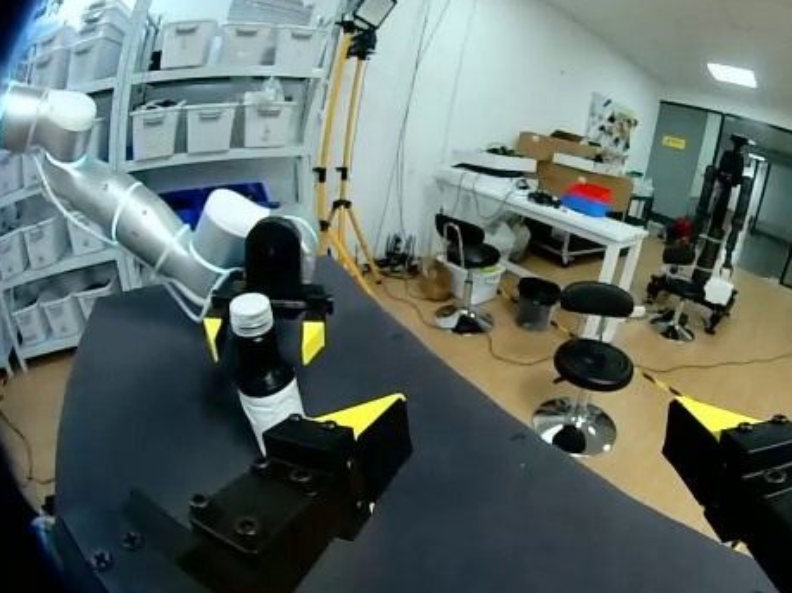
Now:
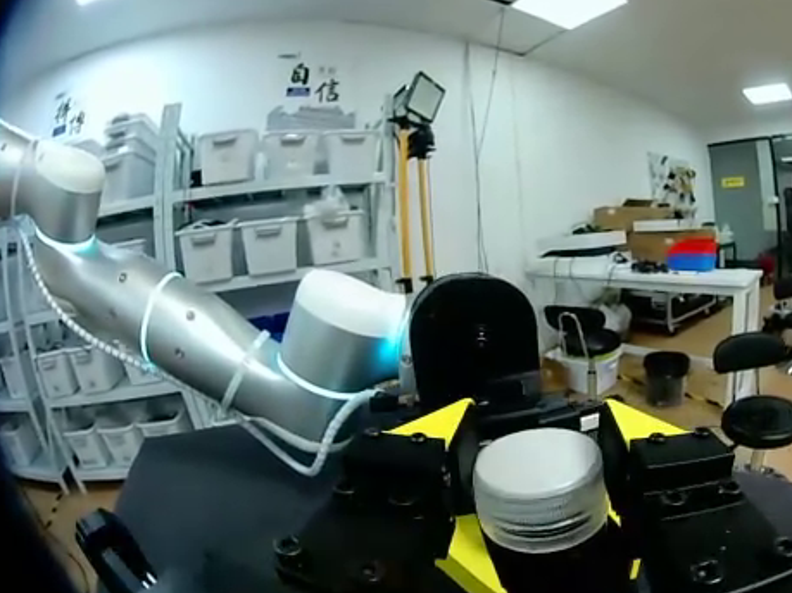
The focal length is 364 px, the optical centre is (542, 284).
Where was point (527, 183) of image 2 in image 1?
[460, 95]
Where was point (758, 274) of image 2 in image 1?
[640, 235]
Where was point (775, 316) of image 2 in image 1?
[663, 277]
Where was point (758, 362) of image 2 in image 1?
[600, 312]
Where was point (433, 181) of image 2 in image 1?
[368, 80]
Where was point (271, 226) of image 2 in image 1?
[213, 110]
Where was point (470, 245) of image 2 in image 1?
[391, 142]
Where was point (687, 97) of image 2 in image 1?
[651, 52]
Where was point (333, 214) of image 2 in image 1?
[269, 104]
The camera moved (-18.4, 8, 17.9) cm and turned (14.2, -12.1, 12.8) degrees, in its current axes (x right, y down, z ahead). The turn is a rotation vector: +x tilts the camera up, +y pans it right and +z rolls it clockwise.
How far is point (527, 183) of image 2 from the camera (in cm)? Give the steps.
Match in image 1: (460, 95)
Lens distortion: too large to triangulate
Depth by eye ≈ 264.3 cm
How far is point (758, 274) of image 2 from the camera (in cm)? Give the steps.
Match in image 1: (640, 235)
Lens distortion: too large to triangulate
Depth by eye ≈ 158.2 cm
